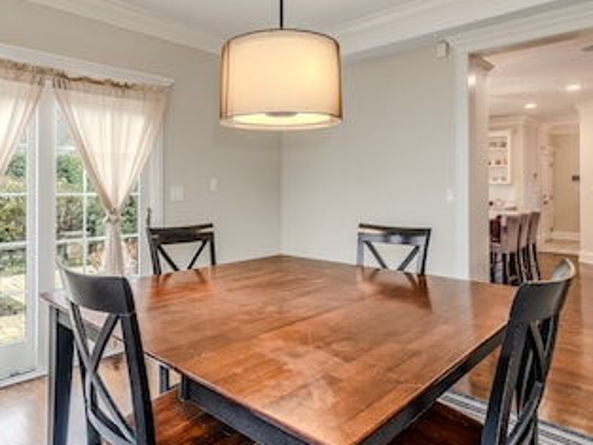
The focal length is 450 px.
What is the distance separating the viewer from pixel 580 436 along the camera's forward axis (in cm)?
242

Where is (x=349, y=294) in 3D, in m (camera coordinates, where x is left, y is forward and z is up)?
(-0.20, 1.88, -0.28)

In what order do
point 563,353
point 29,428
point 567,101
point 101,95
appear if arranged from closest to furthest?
point 29,428, point 101,95, point 563,353, point 567,101

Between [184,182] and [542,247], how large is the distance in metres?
7.70

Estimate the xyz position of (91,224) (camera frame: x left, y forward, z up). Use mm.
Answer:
(1451, 3113, 2)

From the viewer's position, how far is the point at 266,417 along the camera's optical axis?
92 cm

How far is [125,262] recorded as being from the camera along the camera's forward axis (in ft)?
10.7

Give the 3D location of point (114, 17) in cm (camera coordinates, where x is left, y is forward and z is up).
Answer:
(129, 299, 145)

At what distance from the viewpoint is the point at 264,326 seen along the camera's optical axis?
4.78ft

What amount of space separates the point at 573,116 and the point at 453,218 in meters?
6.20

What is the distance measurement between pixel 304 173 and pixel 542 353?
3188mm

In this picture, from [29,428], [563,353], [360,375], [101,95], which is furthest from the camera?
[563,353]

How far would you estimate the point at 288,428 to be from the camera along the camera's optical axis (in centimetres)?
89

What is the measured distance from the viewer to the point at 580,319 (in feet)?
14.5

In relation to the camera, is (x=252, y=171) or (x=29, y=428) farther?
(x=252, y=171)

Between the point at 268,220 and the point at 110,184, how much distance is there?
5.42 ft

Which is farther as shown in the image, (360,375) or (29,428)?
(29,428)

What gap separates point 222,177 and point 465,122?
1981 millimetres

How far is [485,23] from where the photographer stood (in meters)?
2.97

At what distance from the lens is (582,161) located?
7276 mm

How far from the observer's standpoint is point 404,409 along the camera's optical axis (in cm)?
98

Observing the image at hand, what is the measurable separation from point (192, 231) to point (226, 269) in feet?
1.44

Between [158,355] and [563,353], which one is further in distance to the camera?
[563,353]
